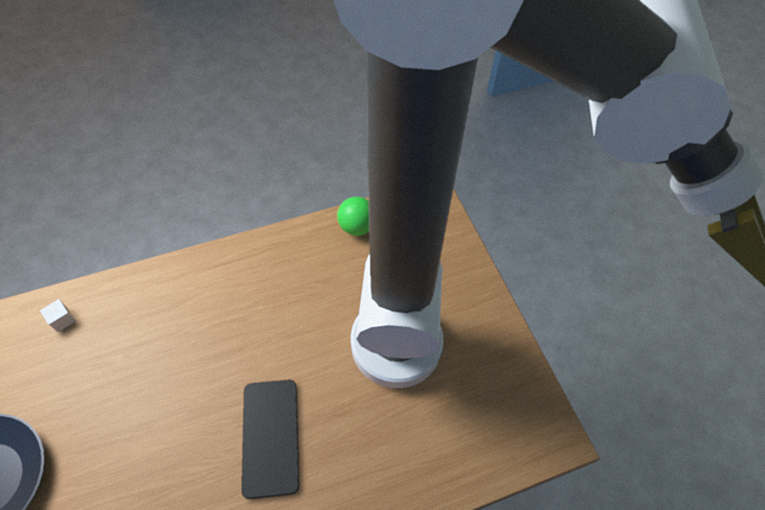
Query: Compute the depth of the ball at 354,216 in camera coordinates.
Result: around 93.6 cm
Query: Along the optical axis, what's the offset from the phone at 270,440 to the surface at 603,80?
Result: around -35.6 cm
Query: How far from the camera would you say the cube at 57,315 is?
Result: around 86.4 cm
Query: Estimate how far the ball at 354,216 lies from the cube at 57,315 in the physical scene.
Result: around 48.2 cm
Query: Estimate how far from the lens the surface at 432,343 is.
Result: around 71.9 cm
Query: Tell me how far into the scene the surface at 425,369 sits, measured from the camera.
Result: around 82.7 cm
